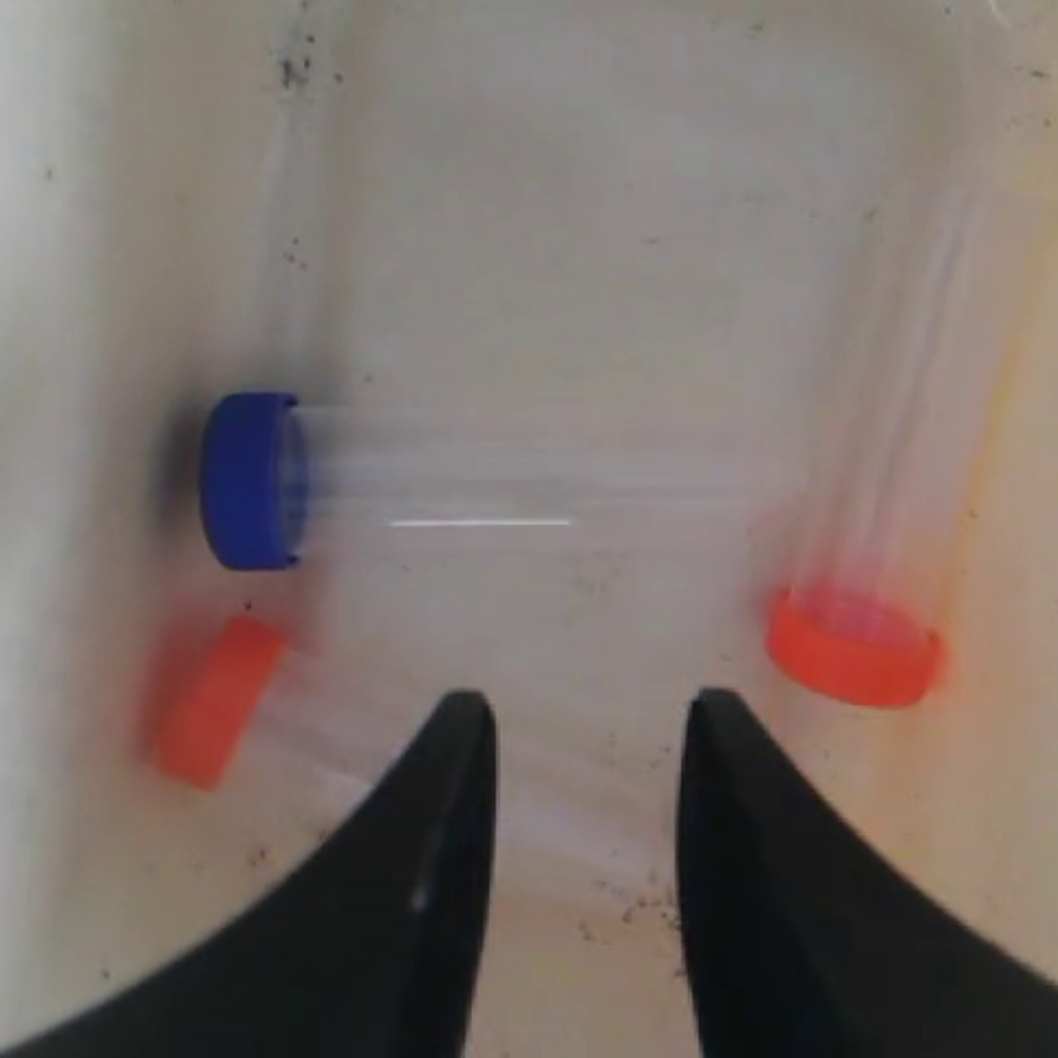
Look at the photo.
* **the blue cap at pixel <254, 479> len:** 3 centimeters
